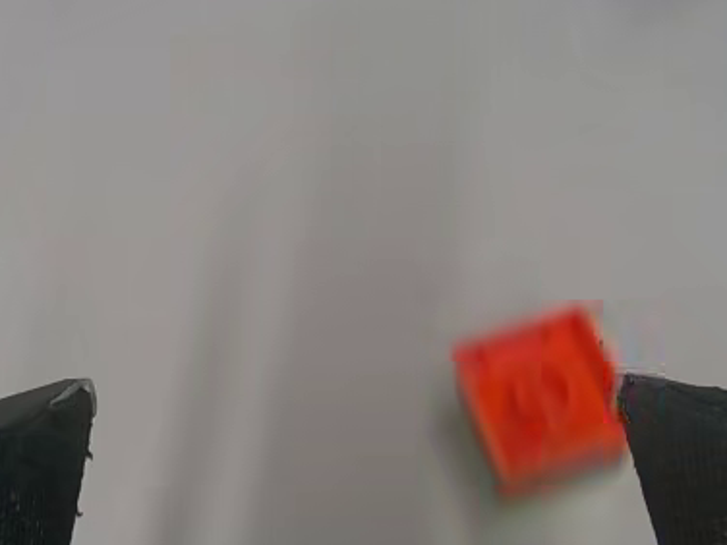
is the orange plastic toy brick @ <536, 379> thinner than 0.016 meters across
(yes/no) no
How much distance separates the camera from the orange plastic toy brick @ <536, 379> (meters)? The depth is 0.164 meters.
